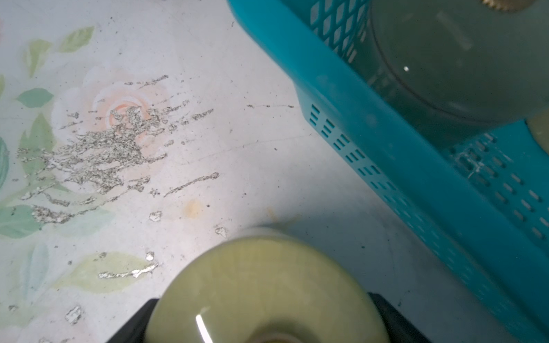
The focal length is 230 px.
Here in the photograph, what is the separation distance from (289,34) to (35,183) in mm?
203

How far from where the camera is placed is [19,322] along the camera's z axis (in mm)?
140

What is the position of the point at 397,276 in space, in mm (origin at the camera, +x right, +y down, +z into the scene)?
(81, 65, 162)

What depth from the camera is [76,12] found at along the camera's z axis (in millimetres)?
180

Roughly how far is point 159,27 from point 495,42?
207 millimetres

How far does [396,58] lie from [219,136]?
4.64 inches

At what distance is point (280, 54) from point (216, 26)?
14.8 cm

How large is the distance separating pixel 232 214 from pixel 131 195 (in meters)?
0.074

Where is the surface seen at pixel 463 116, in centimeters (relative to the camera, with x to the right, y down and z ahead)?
(7.2, -2.0, 9.5)

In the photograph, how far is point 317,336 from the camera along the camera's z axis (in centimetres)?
6.6

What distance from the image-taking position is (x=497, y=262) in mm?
67

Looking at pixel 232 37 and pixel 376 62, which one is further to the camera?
pixel 232 37

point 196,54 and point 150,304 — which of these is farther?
point 196,54

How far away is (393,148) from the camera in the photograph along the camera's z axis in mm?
68

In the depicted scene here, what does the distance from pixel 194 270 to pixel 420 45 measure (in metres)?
0.110

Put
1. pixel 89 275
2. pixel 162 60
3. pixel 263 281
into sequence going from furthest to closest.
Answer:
pixel 162 60, pixel 89 275, pixel 263 281

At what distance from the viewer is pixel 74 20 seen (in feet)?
0.586

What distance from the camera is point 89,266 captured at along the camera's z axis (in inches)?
5.86

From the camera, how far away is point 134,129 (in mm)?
167

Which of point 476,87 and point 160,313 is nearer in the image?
point 160,313

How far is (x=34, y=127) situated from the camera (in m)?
0.162

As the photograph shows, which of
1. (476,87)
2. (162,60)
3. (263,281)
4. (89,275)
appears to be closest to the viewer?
(263,281)

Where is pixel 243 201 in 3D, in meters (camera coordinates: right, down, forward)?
(-0.022, 0.020, 0.163)
